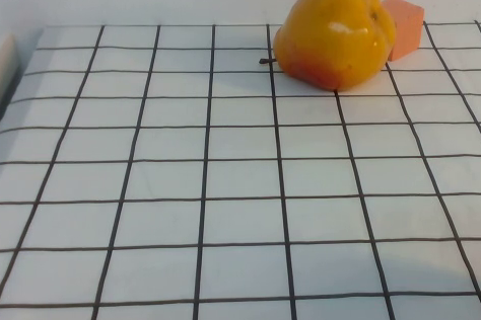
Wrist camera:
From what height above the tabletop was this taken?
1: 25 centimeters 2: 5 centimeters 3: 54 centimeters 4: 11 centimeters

1

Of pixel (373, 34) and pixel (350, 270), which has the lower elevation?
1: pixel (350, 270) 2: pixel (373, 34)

1

